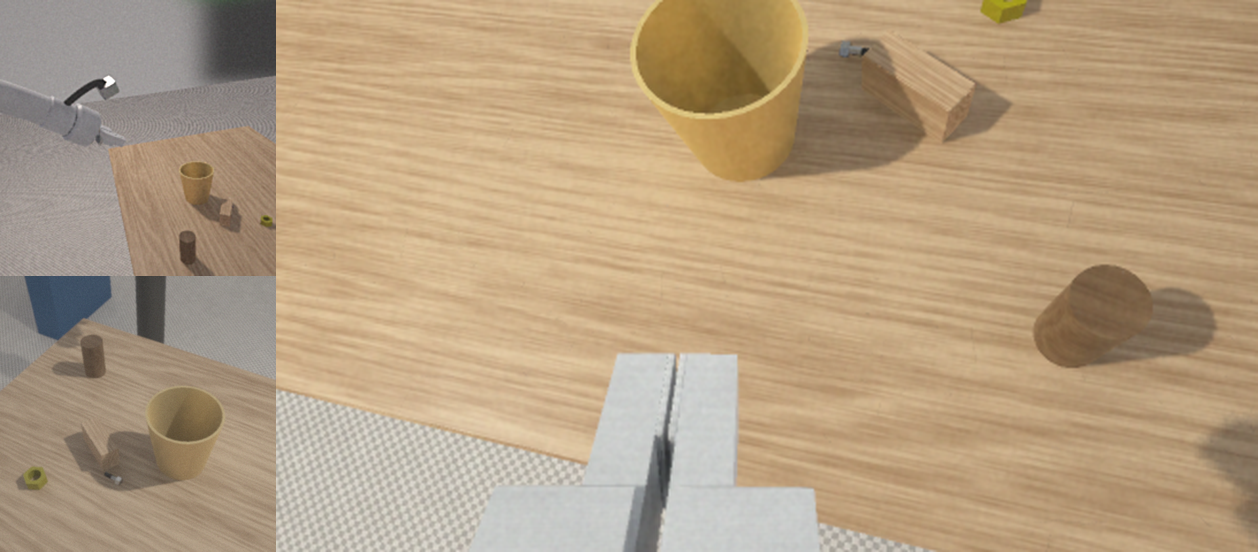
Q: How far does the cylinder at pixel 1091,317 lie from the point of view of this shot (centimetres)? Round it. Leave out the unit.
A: 29
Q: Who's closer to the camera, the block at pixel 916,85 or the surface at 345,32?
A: block at pixel 916,85
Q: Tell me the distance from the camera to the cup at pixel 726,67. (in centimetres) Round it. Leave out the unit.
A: 40
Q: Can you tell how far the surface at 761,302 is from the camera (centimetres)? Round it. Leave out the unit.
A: 37
